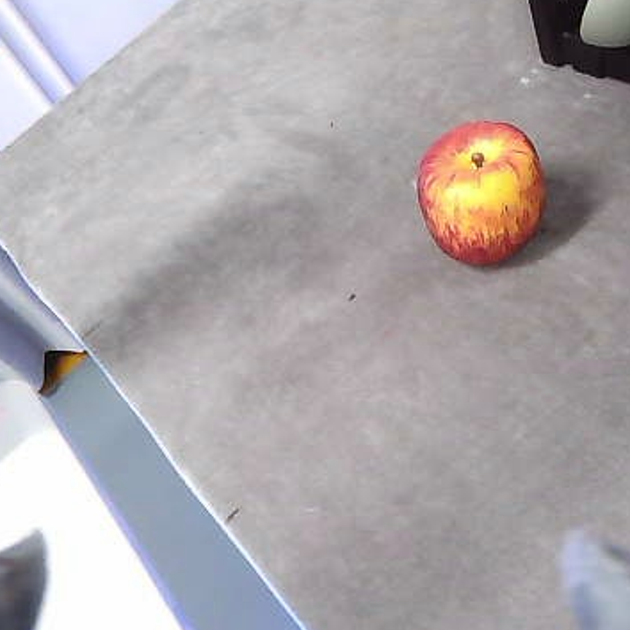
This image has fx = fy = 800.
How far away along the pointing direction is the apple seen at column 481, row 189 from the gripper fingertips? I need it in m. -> 0.324
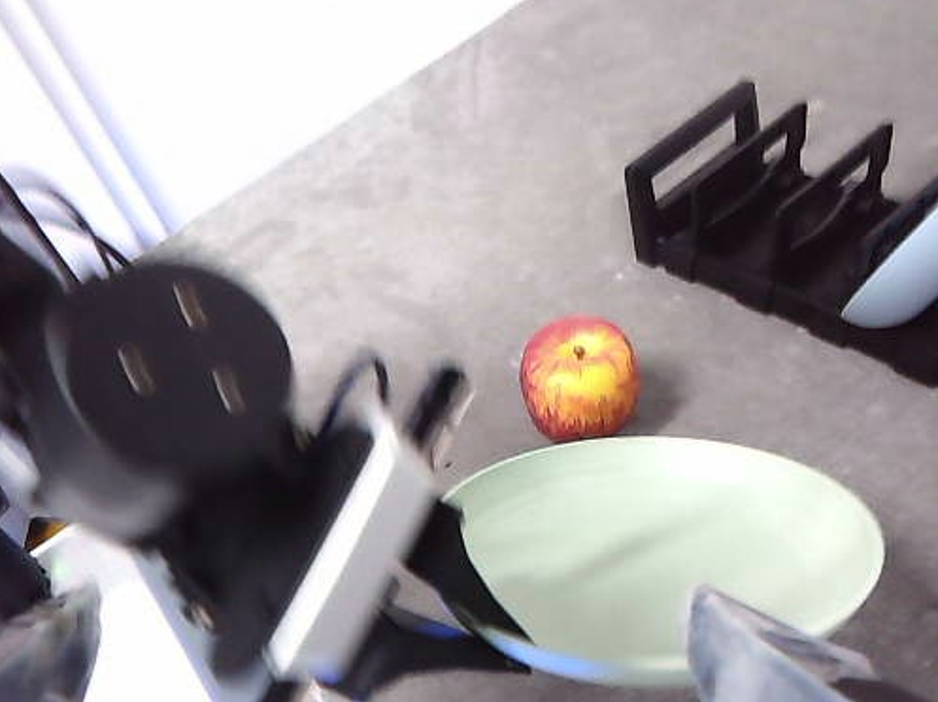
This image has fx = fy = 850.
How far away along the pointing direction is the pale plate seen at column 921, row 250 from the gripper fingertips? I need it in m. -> 0.279
